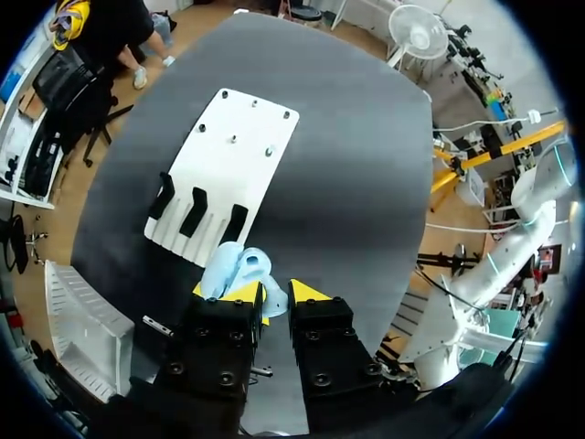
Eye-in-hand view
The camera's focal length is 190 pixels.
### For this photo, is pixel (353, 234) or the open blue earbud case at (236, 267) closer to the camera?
Going with the open blue earbud case at (236, 267).

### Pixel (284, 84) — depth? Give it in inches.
Pixel (284, 84) sits about 12.8 inches away.

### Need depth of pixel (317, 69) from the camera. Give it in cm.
Around 34.3 centimetres.

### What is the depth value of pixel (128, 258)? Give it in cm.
24.9 centimetres.

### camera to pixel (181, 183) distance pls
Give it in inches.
Estimated at 10.7 inches.

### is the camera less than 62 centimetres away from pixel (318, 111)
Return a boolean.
true

